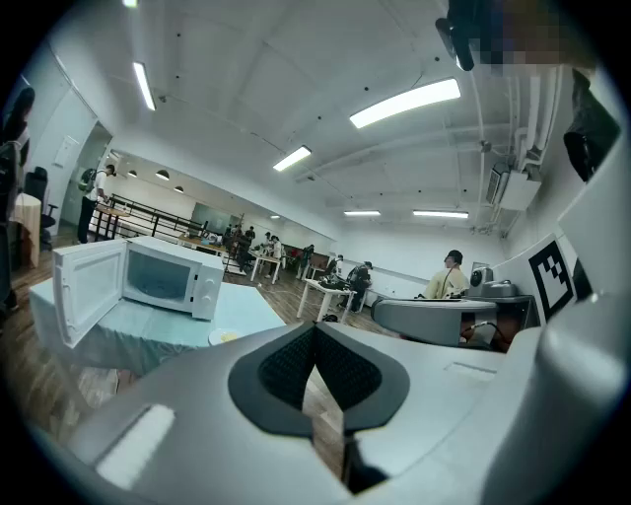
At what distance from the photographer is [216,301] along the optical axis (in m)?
0.541

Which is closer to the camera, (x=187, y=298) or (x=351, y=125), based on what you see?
(x=187, y=298)

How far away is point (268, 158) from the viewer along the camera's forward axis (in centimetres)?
369.8

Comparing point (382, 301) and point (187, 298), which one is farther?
point (187, 298)

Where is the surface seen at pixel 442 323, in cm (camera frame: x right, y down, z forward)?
(8.9, 5.2, 7.9)

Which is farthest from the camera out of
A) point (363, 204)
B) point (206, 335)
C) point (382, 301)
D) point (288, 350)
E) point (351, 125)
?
point (363, 204)

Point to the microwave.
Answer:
(163, 278)

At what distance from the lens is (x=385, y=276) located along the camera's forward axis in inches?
178.63

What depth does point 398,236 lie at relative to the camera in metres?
4.547

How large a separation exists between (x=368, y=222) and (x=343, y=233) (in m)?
1.114

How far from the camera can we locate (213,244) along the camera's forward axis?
9.130 feet

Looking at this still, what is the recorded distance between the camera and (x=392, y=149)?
227.1 cm

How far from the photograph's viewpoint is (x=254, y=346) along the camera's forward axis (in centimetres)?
6.8

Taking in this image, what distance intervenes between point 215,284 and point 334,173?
152.56 inches

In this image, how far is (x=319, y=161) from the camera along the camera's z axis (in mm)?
3368

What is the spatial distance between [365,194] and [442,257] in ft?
9.568

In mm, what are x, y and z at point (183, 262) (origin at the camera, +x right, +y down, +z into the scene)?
(-521, 53, 477)

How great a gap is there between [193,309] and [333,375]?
0.678 metres
